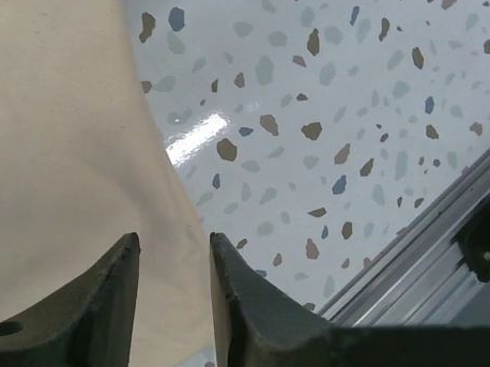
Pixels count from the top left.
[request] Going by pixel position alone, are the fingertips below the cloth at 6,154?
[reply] yes
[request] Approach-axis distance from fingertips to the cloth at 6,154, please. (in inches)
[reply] 2.5
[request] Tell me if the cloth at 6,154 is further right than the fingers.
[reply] no
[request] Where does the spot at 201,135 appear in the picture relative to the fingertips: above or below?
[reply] above
